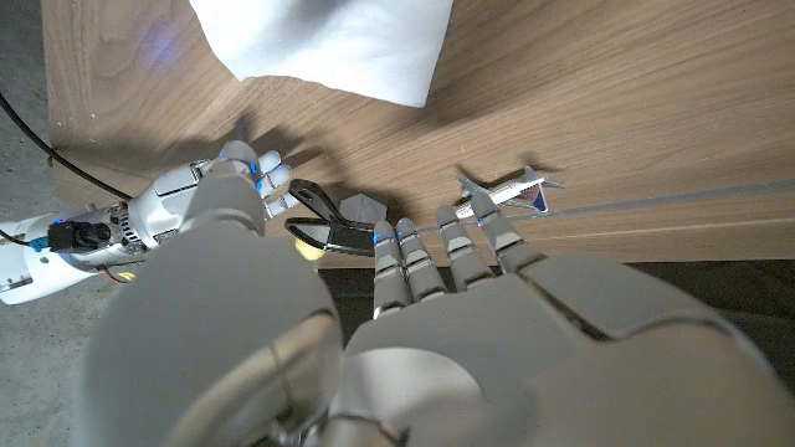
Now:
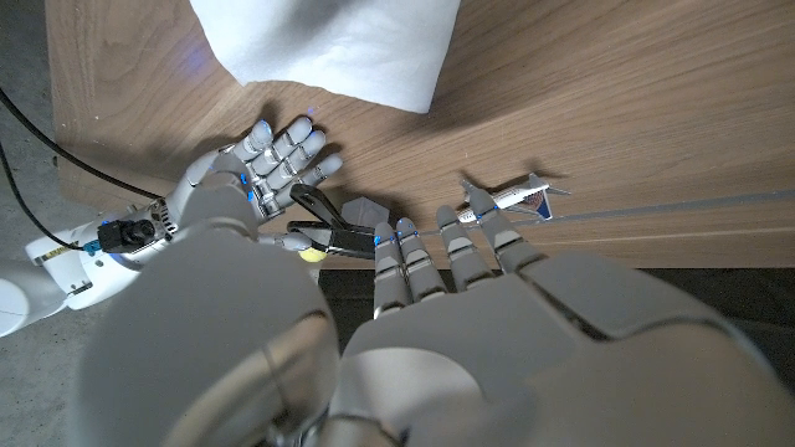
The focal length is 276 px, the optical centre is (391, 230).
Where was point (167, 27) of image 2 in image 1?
[164, 23]
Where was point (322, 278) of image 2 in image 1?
[321, 277]
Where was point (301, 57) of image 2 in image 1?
[298, 52]
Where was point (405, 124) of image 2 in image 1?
[402, 119]
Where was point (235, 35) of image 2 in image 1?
[232, 29]
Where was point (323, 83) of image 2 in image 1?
[320, 78]
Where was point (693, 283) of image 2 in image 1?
[685, 276]
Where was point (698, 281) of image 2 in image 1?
[689, 274]
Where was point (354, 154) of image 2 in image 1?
[351, 150]
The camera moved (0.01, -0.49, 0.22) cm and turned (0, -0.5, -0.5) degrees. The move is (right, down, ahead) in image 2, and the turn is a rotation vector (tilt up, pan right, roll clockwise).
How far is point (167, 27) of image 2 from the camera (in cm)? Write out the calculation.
Match in image 1: (164, 23)
Lens distortion: small, but non-square pixels can throw off triangulation
Depth ≈ 19.3 cm
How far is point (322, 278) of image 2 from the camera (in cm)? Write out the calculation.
Match in image 1: (321, 277)
Lens distortion: small
Corrected for the turn = (321, 277) rotated by (0, 0.5, 0.5) degrees = (323, 276)
Shift in y = 276 - 278 = -2 px, too small to triangulate
Depth ≈ 119.4 cm
